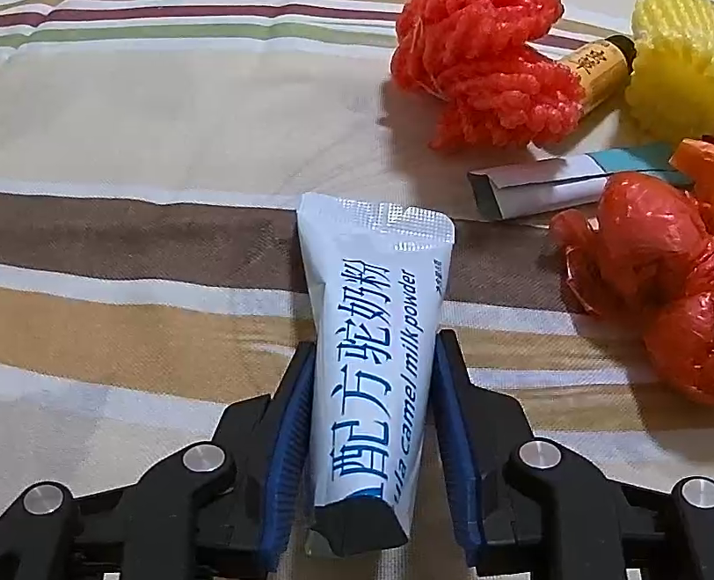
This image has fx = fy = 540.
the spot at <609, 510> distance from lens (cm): 7
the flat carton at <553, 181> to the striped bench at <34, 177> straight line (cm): 17
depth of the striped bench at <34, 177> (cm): 16
